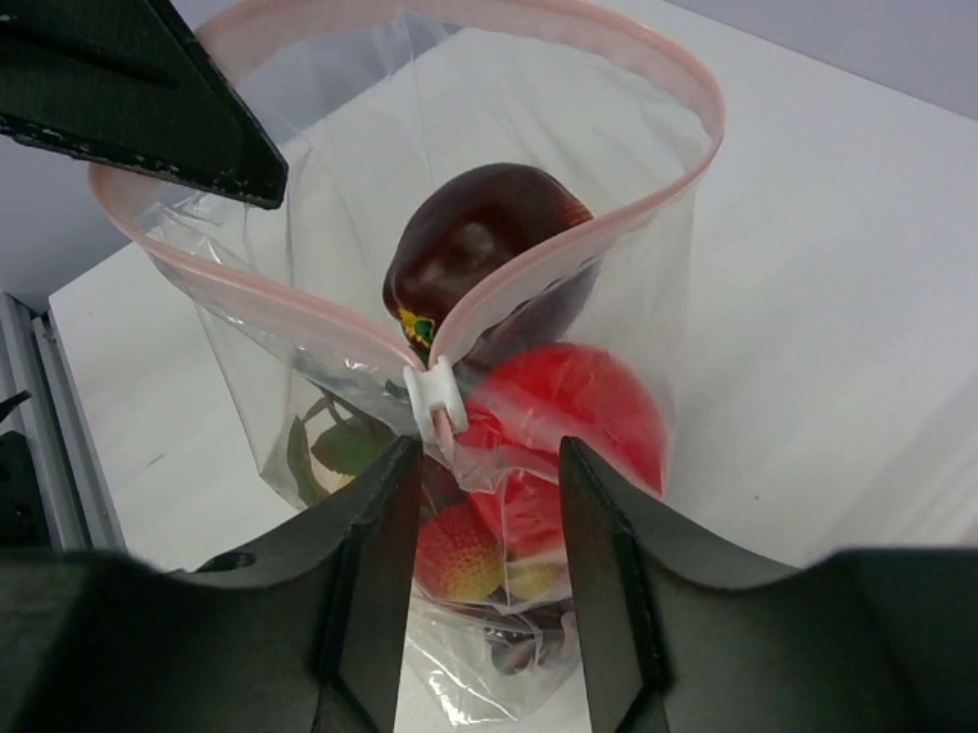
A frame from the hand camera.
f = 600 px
Passing an item from the spot of the white slider at (431, 400) to the spot of the red tomato at (589, 403), which image direction does it move: left or right?
A. right
B. left
Answer: A.
If the two were slid sideways, each keeping its distance from the camera, until they overlapped in the picture, which of the white slider at (431, 400) or the strawberry at (460, 555) would be partly hidden?
A. the strawberry
B. the white slider
Answer: A.
To slide the white slider at (431, 400) toward the red tomato at (589, 403), which way should I push it, left or right, from the camera's view?
A. right
B. left
Answer: A.
To focus on the red tomato at (589, 403) instead of the white slider at (431, 400), should a photographer set the lens nearer or farther?
A. farther
B. nearer
Answer: A.
